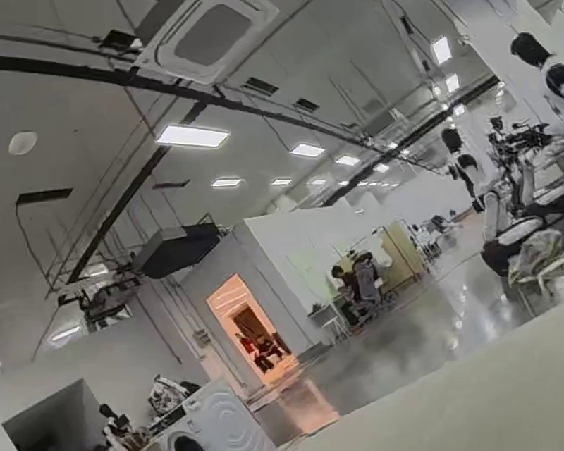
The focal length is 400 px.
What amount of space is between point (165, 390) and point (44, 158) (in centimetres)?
483.0

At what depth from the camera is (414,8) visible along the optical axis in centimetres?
685.0

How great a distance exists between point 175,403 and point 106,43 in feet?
14.625

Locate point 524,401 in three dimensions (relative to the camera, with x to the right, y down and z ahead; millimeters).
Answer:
(457, 320, 608)

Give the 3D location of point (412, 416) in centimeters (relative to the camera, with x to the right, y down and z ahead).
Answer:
(32.9, 48.5, 90.8)

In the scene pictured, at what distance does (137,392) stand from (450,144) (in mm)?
7022

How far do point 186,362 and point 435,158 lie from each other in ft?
23.574

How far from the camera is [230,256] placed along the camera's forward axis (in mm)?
8479

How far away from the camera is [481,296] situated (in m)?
3.610

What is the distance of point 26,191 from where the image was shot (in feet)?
20.276

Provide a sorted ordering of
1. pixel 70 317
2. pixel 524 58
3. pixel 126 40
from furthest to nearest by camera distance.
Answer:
pixel 70 317 > pixel 126 40 > pixel 524 58

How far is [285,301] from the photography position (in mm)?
8003

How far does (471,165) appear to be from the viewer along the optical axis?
3665 mm

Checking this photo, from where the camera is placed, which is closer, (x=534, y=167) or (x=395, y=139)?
(x=534, y=167)

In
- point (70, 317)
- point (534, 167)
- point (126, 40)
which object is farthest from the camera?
point (70, 317)

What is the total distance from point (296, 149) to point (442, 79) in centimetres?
366.5

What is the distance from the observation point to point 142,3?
4795 millimetres

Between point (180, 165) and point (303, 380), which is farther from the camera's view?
point (180, 165)

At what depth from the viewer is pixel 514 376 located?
732 millimetres

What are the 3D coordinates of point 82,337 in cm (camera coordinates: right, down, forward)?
(-416.6, 205.4, 748.5)

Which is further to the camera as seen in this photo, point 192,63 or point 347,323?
point 347,323

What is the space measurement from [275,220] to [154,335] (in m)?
3.675

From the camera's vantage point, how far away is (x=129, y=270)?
7957 mm
